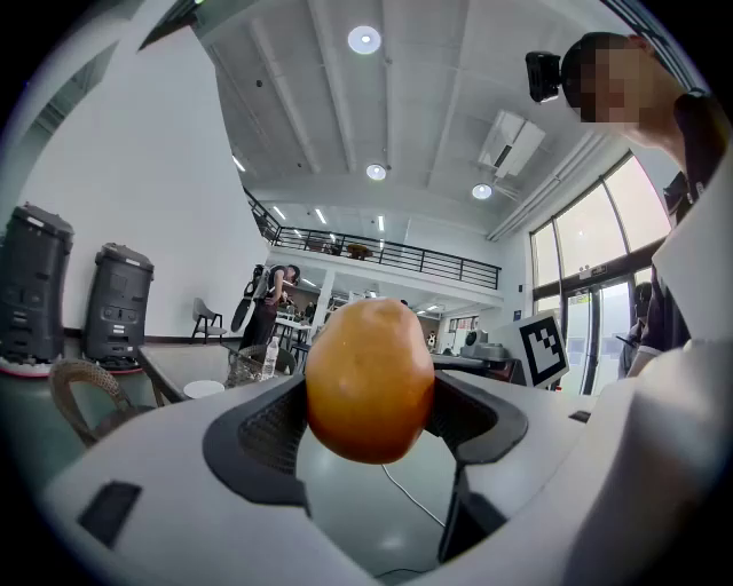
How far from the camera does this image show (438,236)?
530.1 centimetres

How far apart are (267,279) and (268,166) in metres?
6.364

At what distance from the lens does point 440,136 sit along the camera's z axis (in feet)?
10.947

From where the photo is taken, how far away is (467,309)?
638.7 cm

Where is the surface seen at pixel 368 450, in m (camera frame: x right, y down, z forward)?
(0.001, 0.095, 0.082)

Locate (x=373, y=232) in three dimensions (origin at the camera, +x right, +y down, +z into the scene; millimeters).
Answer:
(319, -2671, 7637)

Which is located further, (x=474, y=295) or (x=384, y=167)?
(x=474, y=295)

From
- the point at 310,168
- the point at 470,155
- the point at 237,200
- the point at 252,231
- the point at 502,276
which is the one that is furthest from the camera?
the point at 310,168

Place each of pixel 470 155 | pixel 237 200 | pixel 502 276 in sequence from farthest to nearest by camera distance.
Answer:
pixel 502 276 → pixel 470 155 → pixel 237 200

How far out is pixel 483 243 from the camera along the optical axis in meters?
4.981

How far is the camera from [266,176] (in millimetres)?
5825

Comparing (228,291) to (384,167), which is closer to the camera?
(228,291)

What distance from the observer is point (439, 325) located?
8.340 meters

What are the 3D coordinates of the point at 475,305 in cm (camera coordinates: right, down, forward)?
(384.5, 48.5, 551.3)

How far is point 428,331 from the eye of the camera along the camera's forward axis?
8366mm

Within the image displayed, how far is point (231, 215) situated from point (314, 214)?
18.188ft

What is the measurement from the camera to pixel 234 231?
7.788 feet

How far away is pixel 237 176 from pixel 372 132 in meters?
3.857

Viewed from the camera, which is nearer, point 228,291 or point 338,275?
point 228,291

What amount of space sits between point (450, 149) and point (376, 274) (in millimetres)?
4039

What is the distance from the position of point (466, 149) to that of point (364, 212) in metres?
4.124

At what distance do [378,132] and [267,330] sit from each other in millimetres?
5443

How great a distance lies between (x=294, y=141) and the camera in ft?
13.731
